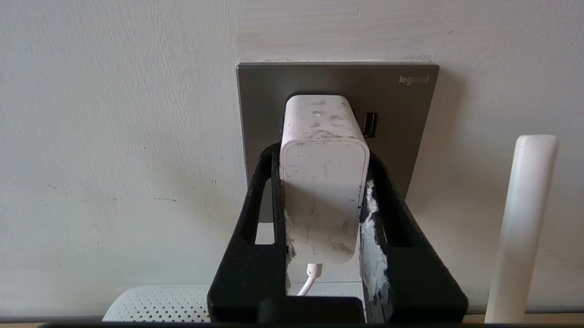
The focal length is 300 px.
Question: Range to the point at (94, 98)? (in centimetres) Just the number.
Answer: 15.2

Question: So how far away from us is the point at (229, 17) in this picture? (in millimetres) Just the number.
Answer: 136

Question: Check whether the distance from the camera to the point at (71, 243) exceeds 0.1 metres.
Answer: Yes.

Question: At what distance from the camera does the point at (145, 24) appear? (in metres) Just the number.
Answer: 0.136

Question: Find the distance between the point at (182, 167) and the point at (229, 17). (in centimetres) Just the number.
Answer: 8.7

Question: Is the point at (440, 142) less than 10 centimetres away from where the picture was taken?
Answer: No.

